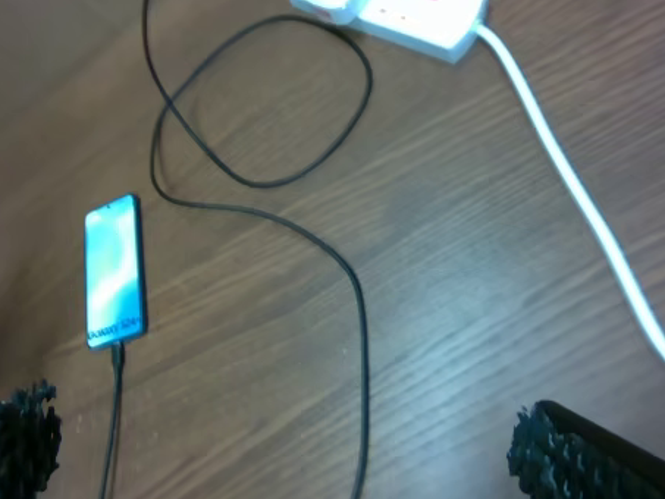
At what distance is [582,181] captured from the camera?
35.6cm

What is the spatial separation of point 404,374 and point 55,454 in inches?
11.67

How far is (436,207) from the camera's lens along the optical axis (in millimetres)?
388

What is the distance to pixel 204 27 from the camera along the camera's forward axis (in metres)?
0.551

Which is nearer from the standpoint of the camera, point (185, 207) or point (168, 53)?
point (185, 207)

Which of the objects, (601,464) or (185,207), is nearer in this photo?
(601,464)

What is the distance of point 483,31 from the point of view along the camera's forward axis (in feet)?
1.311

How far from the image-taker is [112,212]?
50.9 cm

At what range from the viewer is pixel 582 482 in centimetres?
8.2

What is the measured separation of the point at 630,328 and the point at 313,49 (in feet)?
1.203

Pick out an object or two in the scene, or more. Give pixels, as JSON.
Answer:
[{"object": "socket", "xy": [404, 5]}]

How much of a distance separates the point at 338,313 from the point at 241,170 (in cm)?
17.9

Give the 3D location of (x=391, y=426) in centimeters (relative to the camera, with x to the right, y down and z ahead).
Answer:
(4.3, 13.0, 35.4)

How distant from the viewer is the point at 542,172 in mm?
368

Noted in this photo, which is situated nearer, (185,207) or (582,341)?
(582,341)

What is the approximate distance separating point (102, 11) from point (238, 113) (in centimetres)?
27.0

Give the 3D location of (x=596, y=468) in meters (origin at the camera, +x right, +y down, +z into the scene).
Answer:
(0.041, 0.035, 0.078)

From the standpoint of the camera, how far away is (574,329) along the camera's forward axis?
0.331 meters
